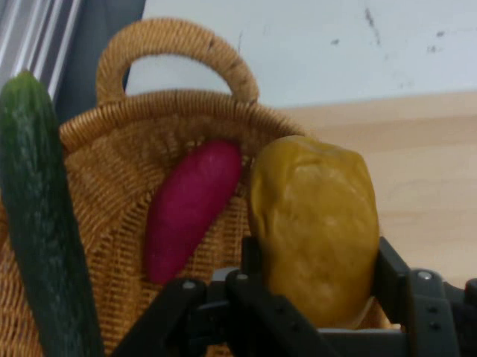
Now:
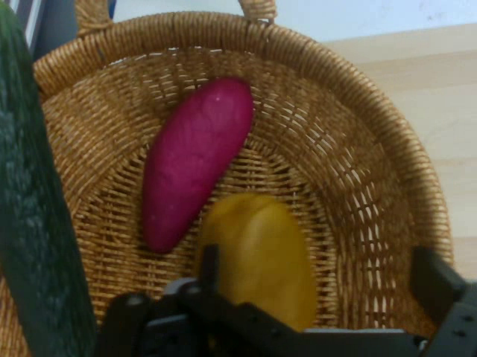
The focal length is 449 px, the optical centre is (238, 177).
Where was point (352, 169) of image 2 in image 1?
hidden
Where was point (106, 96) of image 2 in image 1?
[119, 150]
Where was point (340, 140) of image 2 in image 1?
hidden
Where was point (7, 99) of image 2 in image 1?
[39, 161]
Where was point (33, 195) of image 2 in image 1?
[55, 238]
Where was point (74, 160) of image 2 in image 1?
[90, 202]
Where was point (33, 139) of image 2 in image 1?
[57, 192]
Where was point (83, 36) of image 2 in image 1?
[101, 106]
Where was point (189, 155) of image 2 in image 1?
[185, 205]
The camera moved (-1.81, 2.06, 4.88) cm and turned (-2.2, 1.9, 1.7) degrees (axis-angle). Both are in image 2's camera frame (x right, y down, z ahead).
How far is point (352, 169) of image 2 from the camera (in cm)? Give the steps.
Match in image 1: hidden, so can't triangulate
Depth ≈ 25.0 cm
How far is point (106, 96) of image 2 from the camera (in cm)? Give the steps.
Match in image 1: (119, 150)
Lens distortion: small
Without the rotation = (119, 150) rotated by (2.2, -1.9, -1.7) degrees = (102, 136)
Parallax in y = 136 - 96 = 40 px
Pixels from centre = 136 - 177 = -41 px
Depth = (focal length * move down - pixels from centre * move ahead) / parallax = (449 * 2.06 - (-41) * 4.88) / 40 = (924.94 - (-200.08)) / 40 = 1125.02 / 40 = 28.1 cm
